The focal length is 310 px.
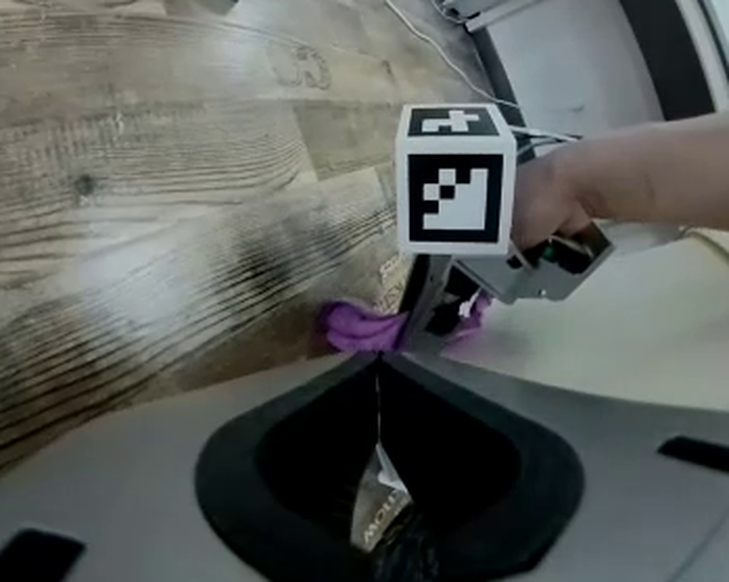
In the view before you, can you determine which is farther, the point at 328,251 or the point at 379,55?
the point at 379,55

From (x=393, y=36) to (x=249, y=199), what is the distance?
0.55 m

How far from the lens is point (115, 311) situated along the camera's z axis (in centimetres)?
19.2

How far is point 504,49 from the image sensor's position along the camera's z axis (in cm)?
114.6

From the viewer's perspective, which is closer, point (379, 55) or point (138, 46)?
point (138, 46)

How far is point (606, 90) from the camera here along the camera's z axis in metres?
1.01

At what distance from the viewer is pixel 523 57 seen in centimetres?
112.4

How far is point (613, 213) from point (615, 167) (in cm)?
3.2

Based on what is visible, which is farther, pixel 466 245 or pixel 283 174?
pixel 283 174

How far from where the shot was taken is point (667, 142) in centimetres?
12.0

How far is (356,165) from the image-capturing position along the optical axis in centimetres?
39.5

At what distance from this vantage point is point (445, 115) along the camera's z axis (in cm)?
16.9

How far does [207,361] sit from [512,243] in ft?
0.77

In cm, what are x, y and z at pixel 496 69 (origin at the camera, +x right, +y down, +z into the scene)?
(65.5, -104.5, 121.2)

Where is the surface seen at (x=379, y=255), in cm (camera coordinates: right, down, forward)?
(1.9, -4.6, 41.6)

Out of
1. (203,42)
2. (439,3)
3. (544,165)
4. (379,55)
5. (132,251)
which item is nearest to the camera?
(544,165)

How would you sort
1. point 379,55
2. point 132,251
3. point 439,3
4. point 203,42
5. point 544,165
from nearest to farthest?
point 544,165 < point 132,251 < point 203,42 < point 379,55 < point 439,3

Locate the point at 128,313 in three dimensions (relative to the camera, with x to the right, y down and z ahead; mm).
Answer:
(-162, 24, 198)

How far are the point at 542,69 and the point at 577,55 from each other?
0.18 meters

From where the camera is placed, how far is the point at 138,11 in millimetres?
174

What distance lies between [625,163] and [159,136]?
0.33 metres

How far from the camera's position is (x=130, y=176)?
0.20 metres

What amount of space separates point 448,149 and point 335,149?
0.26m
